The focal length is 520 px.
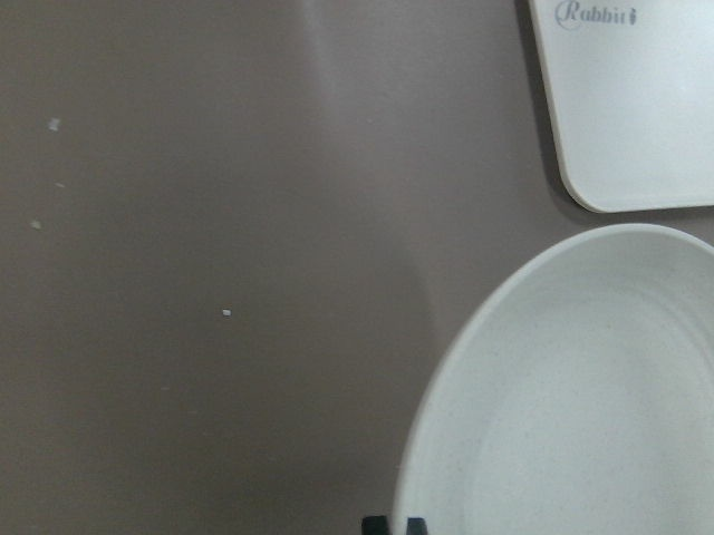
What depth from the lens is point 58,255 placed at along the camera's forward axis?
0.862 ft

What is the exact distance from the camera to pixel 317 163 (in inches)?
12.44

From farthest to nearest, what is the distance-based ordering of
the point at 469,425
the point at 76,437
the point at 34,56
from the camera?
the point at 34,56 > the point at 76,437 > the point at 469,425

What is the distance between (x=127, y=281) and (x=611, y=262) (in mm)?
231

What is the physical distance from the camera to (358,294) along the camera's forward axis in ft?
1.01

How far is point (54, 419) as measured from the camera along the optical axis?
24.8 centimetres

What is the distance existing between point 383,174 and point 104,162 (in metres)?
0.16

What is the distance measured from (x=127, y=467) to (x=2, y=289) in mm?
106

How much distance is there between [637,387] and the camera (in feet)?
0.73

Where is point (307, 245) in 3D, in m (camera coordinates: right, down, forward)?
(-0.029, -0.015, 0.305)

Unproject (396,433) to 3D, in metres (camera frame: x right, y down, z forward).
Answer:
(0.023, 0.094, 0.301)

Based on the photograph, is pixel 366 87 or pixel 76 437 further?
pixel 366 87

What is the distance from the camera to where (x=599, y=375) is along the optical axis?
0.22 metres

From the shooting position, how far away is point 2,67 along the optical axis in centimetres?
27.1

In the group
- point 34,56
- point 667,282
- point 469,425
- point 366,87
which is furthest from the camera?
point 366,87

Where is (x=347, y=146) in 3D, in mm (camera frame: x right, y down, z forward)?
(-6, -78, 325)

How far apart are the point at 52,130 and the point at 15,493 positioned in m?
0.18

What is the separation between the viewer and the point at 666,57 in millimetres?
417

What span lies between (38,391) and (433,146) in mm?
265

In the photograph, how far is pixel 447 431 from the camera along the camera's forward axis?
0.19 m

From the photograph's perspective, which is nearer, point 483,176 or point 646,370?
point 646,370

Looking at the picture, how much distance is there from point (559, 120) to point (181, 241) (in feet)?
0.89

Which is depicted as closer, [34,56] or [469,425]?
[469,425]
